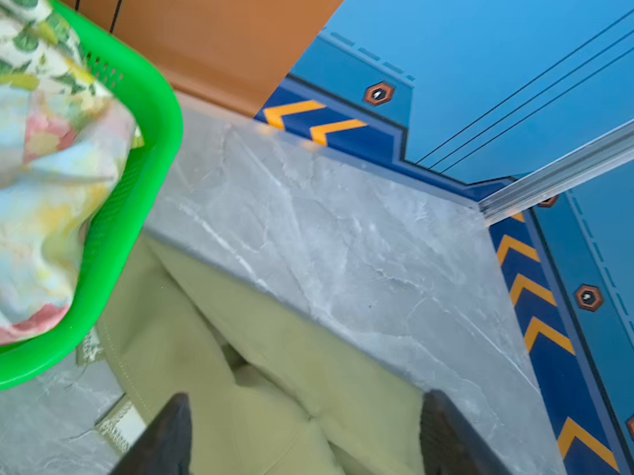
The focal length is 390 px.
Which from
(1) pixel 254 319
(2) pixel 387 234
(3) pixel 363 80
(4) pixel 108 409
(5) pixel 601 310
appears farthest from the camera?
(5) pixel 601 310

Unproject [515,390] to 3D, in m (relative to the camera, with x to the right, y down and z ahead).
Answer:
(0.322, 0.227, 0.668)

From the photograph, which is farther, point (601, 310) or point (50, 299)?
point (601, 310)

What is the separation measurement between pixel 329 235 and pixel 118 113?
1.008 feet

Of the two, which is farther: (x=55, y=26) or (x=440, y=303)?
(x=440, y=303)

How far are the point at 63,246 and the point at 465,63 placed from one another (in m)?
0.502

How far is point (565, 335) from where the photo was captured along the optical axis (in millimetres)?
754

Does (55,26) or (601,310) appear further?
(601,310)

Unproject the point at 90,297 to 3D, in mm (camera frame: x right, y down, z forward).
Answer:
(-146, 34, 255)

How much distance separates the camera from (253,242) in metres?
0.461

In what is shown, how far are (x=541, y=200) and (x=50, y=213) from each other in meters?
0.855

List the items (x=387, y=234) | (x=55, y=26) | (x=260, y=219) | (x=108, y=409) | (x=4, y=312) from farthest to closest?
(x=387, y=234) → (x=260, y=219) → (x=108, y=409) → (x=55, y=26) → (x=4, y=312)

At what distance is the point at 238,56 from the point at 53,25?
221mm

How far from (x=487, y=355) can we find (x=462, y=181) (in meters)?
0.321

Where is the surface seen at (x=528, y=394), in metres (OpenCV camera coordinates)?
(0.351, 0.239, 0.687)

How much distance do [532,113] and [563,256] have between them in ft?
0.963

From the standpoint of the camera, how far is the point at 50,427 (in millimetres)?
300

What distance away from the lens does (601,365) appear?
0.705 meters

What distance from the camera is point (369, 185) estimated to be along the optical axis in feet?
2.082

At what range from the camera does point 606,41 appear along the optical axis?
1.655 ft

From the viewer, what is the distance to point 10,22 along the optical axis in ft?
0.762

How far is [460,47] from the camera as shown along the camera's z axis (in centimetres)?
48.5

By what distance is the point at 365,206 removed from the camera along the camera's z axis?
607 mm
